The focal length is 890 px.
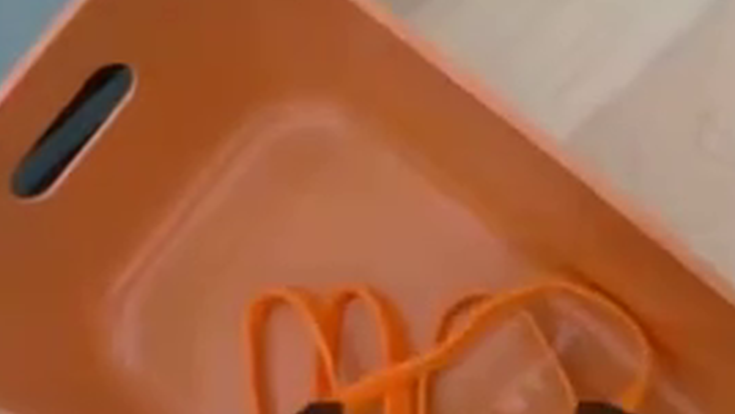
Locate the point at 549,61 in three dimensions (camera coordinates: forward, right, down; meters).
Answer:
(0.195, 0.040, -0.031)

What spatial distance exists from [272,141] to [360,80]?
1.09 inches

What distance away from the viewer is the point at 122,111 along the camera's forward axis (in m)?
0.176

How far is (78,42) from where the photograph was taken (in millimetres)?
160

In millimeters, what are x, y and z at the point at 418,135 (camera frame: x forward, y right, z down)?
(189, 11, -14)

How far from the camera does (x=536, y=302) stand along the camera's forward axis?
0.183 meters

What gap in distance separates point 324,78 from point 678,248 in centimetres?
9.5

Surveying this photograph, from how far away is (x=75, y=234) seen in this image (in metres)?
0.186

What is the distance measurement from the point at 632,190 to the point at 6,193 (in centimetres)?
12.3

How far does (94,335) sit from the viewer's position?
198 millimetres

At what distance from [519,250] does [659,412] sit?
43 mm

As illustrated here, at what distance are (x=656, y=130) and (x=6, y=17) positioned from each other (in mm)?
1267

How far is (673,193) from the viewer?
0.183 meters

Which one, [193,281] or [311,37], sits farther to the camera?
[193,281]

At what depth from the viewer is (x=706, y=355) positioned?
0.531 ft

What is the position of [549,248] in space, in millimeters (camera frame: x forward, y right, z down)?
(179, 37, 9)

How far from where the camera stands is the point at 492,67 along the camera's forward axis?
0.651 ft

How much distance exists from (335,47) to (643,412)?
0.310 ft

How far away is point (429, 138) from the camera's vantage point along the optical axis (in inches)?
7.26
